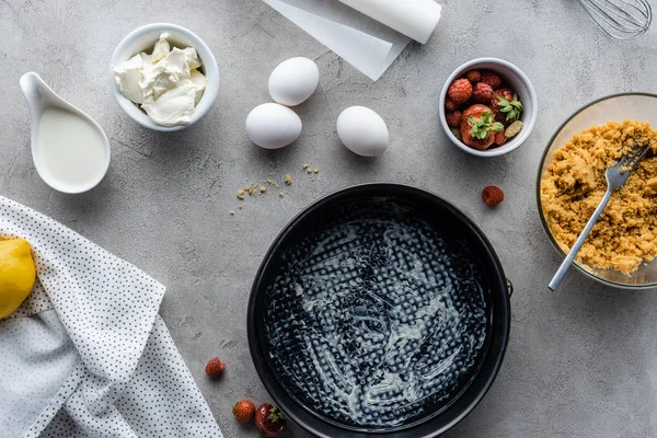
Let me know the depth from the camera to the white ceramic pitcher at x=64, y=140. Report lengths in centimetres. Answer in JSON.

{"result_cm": 107.1}

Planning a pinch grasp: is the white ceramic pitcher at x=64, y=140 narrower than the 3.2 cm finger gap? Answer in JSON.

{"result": false}

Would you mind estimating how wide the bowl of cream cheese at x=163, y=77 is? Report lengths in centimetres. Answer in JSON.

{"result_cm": 11.4}

